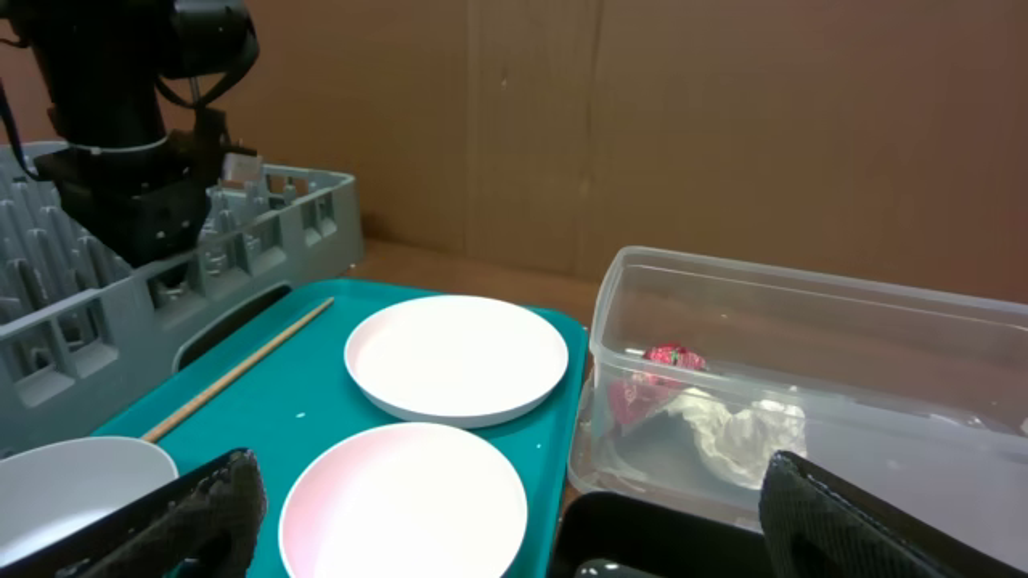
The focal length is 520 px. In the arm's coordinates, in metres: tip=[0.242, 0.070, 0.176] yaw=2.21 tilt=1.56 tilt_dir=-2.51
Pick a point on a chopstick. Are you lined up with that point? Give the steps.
Chopstick: at (187, 410)
Going straight down, the gripper lands: below the picture
Gap right in the picture ≈ -0.224 m
Gap up in the picture ≈ 0.229 m
Picture right, in the arm's axes = (cos(yaw), sin(yaw)) = (cos(2.21), sin(2.21)) = (-0.597, 0.803)
Picture up, in the arm's axes = (-sin(yaw), cos(yaw)) = (-0.803, -0.597)
Move = gap right × picture right + gap up × picture up = -0.224 × (-0.597, 0.803) + 0.229 × (-0.803, -0.597) = (-0.050, -0.317) m
Goal = tip + move = (0.242, 0.070) + (-0.050, -0.317) = (0.192, -0.247) m
Length of the move = √((-0.050)² + (-0.317)²) = 0.321 m
Lined up (within 0.02 m)? 0.321 ≥ 0.02, so no
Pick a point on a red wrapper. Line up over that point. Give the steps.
Red wrapper: at (636, 395)
Going straight down, the gripper lands: below the picture
Gap right in the picture ≈ 0.081 m
Gap up in the picture ≈ 0.178 m
Picture right, in the arm's axes = (cos(yaw), sin(yaw)) = (cos(2.21), sin(2.21)) = (-0.597, 0.803)
Picture up, in the arm's axes = (-sin(yaw), cos(yaw)) = (-0.803, -0.597)
Move = gap right × picture right + gap up × picture up = 0.081 × (-0.597, 0.803) + 0.178 × (-0.803, -0.597) = (-0.191, -0.041) m
Goal = tip + move = (0.242, 0.070) + (-0.191, -0.041) = (0.051, 0.029) m
Length of the move = √((-0.191)² + (-0.041)²) = 0.195 m
Lined up to begin with (within 0.02 m)? 0.195 ≥ 0.02, so no
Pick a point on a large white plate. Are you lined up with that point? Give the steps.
Large white plate: at (455, 358)
Going straight down, the gripper lands: below the picture
Gap right in the picture ≈ -0.037 m
Gap up in the picture ≈ 0.311 m
Picture right, in the arm's axes = (cos(yaw), sin(yaw)) = (cos(2.21), sin(2.21)) = (-0.597, 0.803)
Picture up, in the arm's axes = (-sin(yaw), cos(yaw)) = (-0.803, -0.597)
Move = gap right × picture right + gap up × picture up = -0.037 × (-0.597, 0.803) + 0.311 × (-0.803, -0.597) = (-0.228, -0.215) m
Goal = tip + move = (0.242, 0.070) + (-0.228, -0.215) = (0.014, -0.145) m
Length of the move = √((-0.228)² + (-0.215)²) = 0.313 m
Lined up (within 0.02 m)? 0.313 ≥ 0.02, so no
